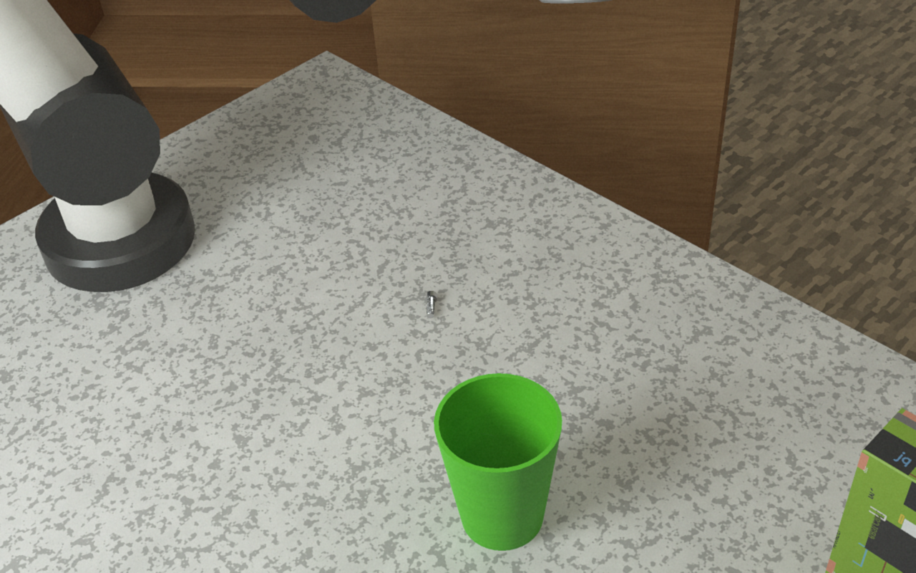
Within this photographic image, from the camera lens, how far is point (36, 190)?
4.834 feet

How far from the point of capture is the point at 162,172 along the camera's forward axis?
1043 mm

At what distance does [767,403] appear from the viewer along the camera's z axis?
799mm

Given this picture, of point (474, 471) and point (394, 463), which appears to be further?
point (394, 463)

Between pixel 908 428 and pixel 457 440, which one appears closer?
pixel 908 428

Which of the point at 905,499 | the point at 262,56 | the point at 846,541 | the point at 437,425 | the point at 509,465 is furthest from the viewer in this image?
the point at 262,56

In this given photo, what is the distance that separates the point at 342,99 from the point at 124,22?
61.8 centimetres

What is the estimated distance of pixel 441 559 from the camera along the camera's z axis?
2.361ft

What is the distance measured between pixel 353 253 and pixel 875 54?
1.809 metres

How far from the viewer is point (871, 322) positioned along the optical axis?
1816 millimetres

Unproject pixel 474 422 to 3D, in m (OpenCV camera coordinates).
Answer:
(0.010, 0.087, 0.719)

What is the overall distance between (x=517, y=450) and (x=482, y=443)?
0.023 m

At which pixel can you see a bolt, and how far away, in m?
(431, 303), 0.884 m

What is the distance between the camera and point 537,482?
2.201 feet

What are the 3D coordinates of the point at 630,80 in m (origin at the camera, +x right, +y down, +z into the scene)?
(0.214, -0.255, 1.387)

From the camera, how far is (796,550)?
71.0 centimetres

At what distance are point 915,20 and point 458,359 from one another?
203.1cm

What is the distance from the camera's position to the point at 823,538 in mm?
715
